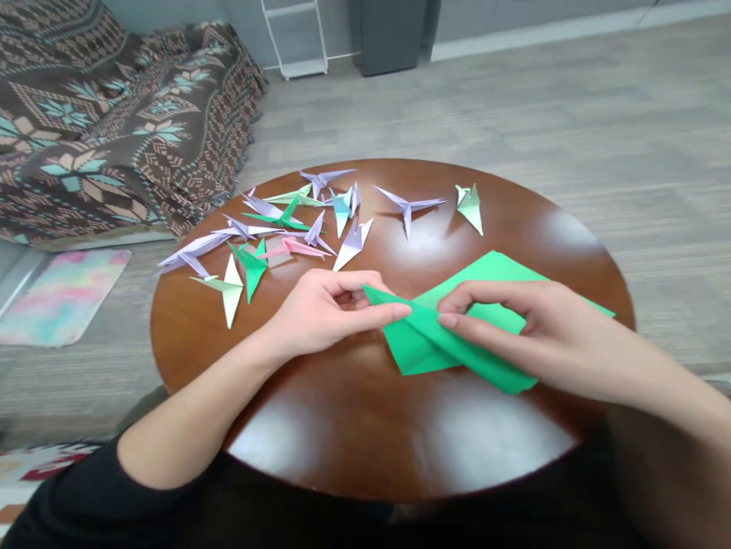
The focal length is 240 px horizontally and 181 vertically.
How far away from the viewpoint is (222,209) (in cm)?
39.6

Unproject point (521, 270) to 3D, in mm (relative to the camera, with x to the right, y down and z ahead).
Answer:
(186, -6, 310)

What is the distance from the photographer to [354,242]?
0.34 m

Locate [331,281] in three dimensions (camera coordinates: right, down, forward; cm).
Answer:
(-2.7, 0.7, 18.1)

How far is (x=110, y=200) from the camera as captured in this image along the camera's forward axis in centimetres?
85.8

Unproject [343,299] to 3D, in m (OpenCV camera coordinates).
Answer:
(-0.020, 0.029, 0.214)

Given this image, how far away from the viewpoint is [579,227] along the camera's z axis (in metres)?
0.35

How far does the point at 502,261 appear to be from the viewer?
0.32 metres

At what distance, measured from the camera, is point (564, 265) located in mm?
324

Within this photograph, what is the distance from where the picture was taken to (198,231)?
36.4cm

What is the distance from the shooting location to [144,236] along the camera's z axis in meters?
1.09

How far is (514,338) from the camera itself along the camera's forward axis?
0.15 m
